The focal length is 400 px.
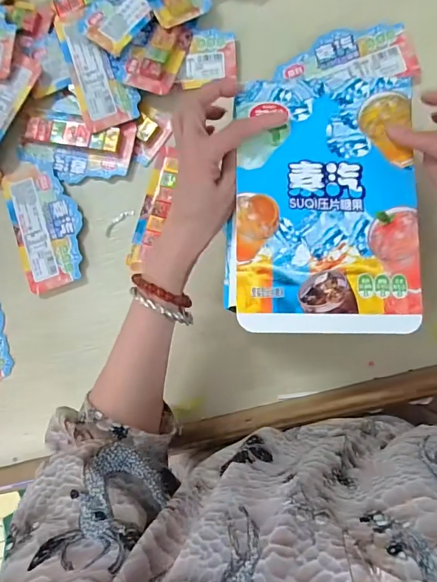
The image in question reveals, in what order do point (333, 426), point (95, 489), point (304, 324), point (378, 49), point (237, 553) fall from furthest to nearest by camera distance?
point (378, 49), point (333, 426), point (304, 324), point (95, 489), point (237, 553)

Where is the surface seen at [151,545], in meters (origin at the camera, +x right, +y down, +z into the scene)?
(-0.040, 0.153, 0.238)

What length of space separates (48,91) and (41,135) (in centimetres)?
5.7

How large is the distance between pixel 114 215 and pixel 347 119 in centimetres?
26.3

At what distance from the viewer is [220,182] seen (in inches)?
12.72

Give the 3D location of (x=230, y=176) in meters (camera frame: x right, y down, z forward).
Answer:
(0.009, -0.094, 0.325)

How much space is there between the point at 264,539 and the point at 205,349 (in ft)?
0.824

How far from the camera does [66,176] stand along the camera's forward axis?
0.458 m

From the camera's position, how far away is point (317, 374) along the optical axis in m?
0.431

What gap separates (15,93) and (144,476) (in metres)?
0.437

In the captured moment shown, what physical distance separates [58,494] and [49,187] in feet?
1.072

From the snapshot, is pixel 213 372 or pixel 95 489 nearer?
pixel 95 489

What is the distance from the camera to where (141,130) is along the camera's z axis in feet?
1.470

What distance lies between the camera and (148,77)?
17.04 inches

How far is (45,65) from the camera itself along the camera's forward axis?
466mm

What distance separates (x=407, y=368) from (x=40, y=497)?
1.147 feet

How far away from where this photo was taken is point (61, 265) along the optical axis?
0.446m

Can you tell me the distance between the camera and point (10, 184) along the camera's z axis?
457 millimetres

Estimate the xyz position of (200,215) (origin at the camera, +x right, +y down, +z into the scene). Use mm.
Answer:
(-15, -61, 323)

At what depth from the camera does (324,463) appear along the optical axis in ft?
0.886

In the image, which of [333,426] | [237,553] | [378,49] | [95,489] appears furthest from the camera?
[378,49]

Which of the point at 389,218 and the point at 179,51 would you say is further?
the point at 179,51
